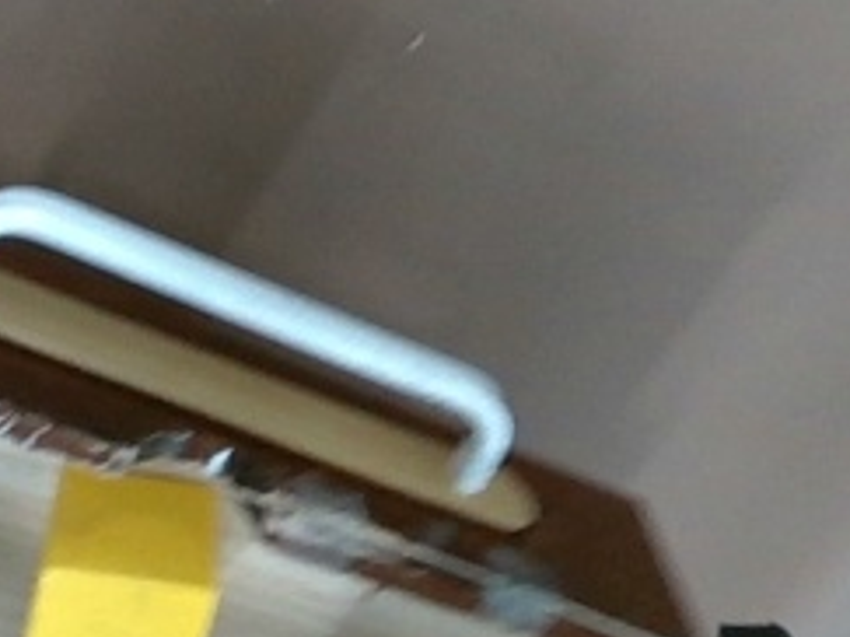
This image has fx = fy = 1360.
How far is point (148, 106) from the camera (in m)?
0.490
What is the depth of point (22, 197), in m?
0.348
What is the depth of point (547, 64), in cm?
49.8
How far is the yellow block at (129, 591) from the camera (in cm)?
37.4
